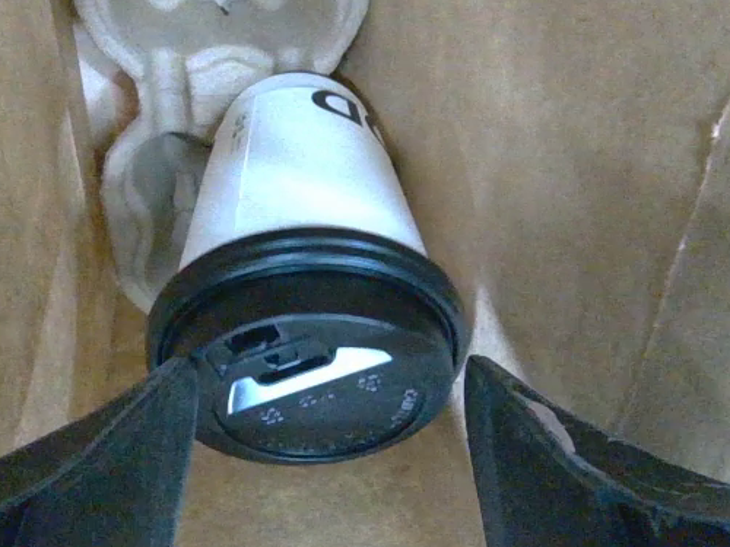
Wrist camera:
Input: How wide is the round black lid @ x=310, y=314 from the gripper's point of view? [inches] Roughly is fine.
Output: ~3 in
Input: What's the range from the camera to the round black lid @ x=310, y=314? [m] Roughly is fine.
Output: ~0.14 m
